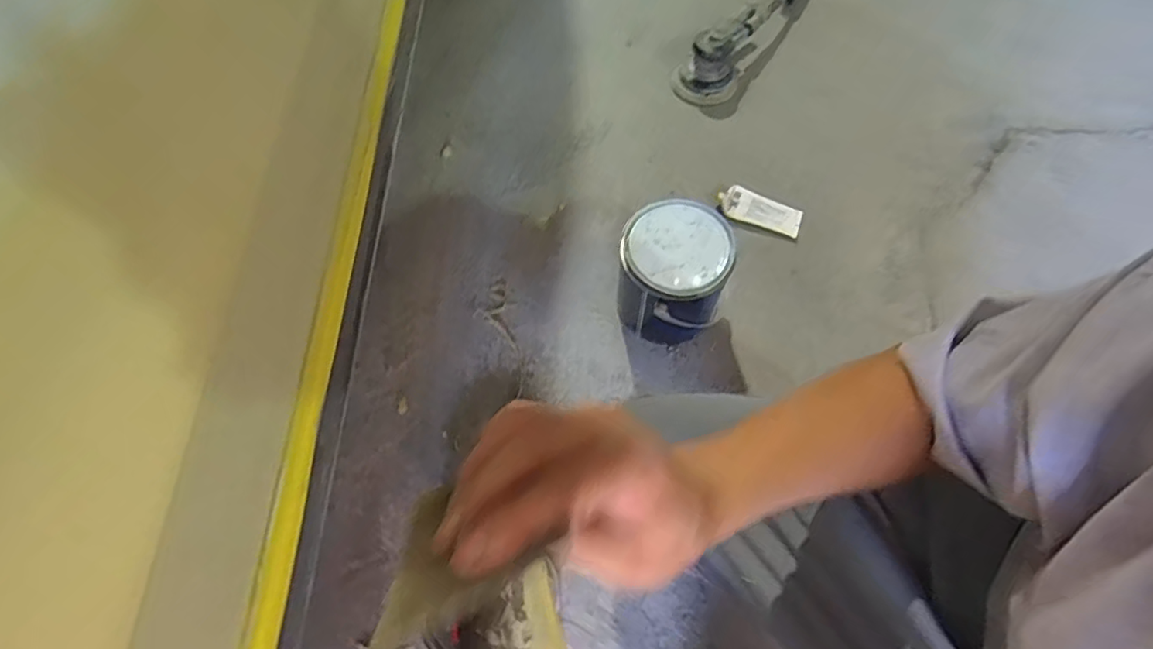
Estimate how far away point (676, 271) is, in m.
0.74
